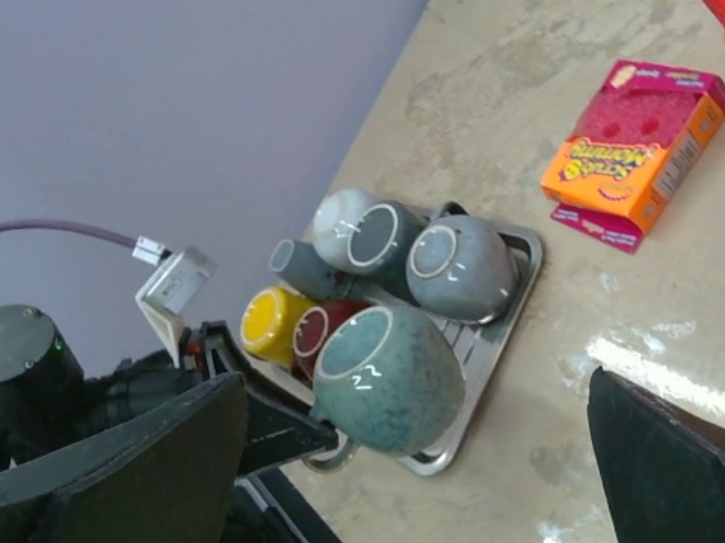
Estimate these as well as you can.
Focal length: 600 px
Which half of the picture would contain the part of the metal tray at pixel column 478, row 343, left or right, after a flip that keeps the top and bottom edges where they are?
Left.
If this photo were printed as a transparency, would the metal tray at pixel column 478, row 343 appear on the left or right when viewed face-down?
Left.
